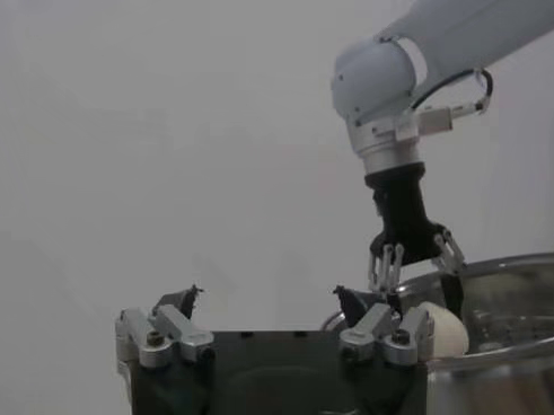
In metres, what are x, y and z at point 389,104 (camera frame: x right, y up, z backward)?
(0.114, 0.105, -0.386)

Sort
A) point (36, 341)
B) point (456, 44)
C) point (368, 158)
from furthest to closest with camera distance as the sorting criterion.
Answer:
point (36, 341) → point (368, 158) → point (456, 44)

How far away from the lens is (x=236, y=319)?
678 millimetres

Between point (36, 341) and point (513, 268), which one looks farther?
point (36, 341)

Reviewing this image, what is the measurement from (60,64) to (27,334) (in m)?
0.481

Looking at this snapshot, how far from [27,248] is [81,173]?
0.161m

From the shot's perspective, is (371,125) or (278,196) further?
(278,196)

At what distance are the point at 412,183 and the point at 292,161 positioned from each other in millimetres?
353

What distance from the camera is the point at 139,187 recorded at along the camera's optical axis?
2.165 ft

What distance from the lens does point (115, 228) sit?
0.647 metres

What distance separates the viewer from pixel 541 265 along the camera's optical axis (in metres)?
0.443

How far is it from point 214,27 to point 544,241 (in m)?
0.838

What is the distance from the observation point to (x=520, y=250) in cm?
83.7

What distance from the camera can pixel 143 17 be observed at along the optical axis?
67.9 cm

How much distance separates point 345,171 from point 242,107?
0.792 ft

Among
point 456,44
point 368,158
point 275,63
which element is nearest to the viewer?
point 456,44

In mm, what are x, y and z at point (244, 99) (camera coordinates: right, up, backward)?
(-65, 209, -717)

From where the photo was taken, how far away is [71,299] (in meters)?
0.624

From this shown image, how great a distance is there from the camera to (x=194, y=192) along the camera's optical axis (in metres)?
0.682

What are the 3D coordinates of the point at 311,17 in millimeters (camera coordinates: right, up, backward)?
(70, 388, -763)

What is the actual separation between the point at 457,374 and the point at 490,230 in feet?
2.204

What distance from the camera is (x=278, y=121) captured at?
0.731m

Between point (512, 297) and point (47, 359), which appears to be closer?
point (512, 297)
